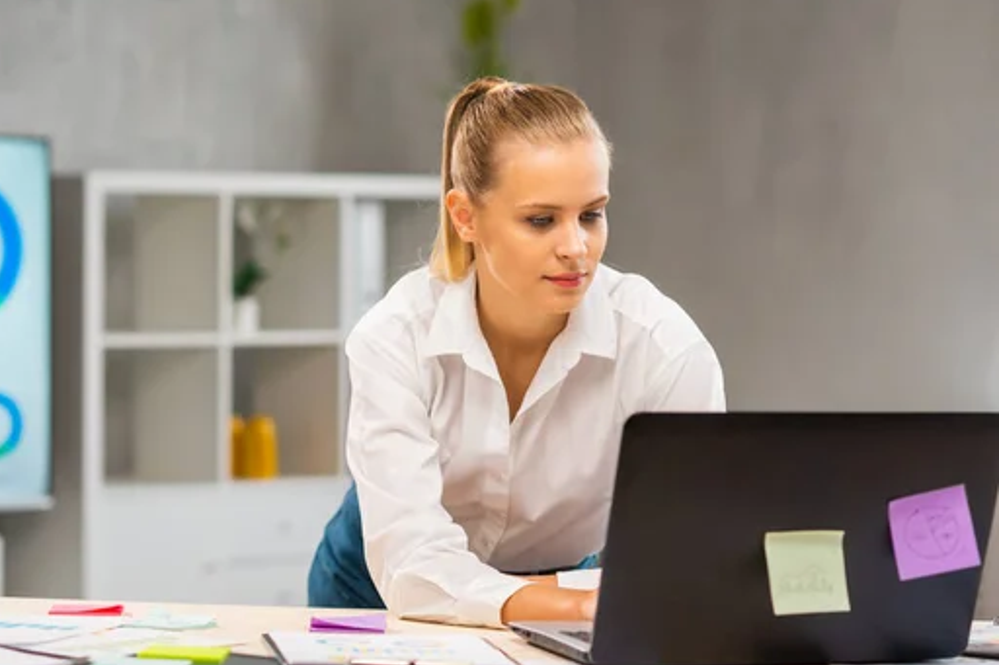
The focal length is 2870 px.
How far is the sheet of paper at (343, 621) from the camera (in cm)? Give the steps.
Edges: (309, 622), (386, 622)
Real span ≈ 10.2 cm
Apparent span = 386 - 309 = 77 px
Depth = focal length × real span / apparent span = 2870 × 10.2 / 77 = 380.2 cm
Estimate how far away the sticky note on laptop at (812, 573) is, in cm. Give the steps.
Edges: (767, 572), (846, 572)
Real span ≈ 9.1 cm
Apparent span = 846 - 767 = 79 px
Depth = focal length × real span / apparent span = 2870 × 9.1 / 79 = 330.6 cm
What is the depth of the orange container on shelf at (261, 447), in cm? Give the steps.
Edges: (260, 414), (261, 479)
Real span ≈ 14.4 cm
Apparent span = √((261 - 260)² + (479 - 414)²) = 65 px
Depth = focal length × real span / apparent span = 2870 × 14.4 / 65 = 635.8 cm
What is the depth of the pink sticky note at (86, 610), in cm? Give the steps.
Edges: (48, 609), (124, 609)
Real span ≈ 10.5 cm
Apparent span = 124 - 48 = 76 px
Depth = focal length × real span / apparent span = 2870 × 10.5 / 76 = 396.5 cm
